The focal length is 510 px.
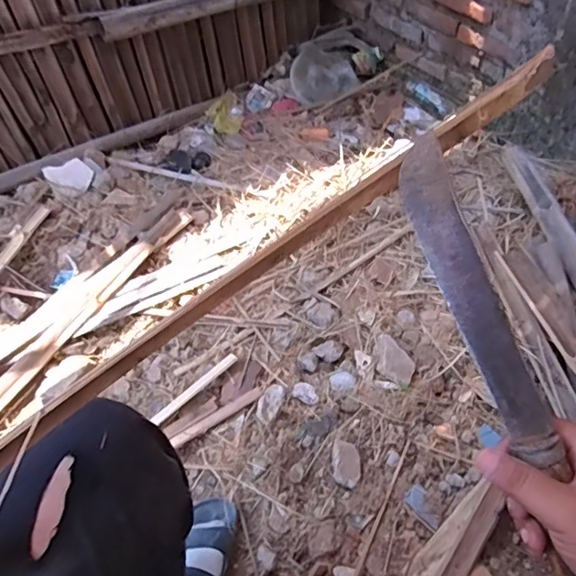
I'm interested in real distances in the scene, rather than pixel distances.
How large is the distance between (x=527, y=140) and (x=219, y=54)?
3.188 ft

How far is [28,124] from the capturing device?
4.626 feet

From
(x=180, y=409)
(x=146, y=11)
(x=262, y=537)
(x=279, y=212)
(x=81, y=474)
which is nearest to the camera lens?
(x=81, y=474)

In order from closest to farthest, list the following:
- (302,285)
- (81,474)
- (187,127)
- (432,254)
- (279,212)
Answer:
(432,254) < (81,474) < (302,285) < (279,212) < (187,127)

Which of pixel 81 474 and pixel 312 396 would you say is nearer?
pixel 81 474

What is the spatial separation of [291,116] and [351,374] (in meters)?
0.949

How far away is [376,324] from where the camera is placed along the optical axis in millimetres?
1013

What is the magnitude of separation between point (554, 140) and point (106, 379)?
53.38 inches

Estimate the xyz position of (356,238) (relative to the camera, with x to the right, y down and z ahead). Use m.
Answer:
(0.163, -0.115, 1.197)

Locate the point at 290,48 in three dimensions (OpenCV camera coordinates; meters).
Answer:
(0.013, -0.812, 1.760)

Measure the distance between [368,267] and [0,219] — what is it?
94.1cm

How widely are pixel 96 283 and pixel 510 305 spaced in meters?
0.884

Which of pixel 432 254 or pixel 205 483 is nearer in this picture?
pixel 432 254

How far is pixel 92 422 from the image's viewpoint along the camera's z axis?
0.479 metres

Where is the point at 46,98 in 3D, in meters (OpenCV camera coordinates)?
(-0.632, -0.498, 1.413)

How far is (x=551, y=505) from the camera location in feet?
0.944

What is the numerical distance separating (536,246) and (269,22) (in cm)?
117.2

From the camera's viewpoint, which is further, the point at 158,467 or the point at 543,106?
the point at 543,106

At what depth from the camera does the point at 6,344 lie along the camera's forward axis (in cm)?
110.3

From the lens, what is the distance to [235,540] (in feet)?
2.693

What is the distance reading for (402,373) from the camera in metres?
0.934

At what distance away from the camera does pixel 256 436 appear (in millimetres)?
917

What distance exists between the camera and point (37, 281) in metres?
1.289
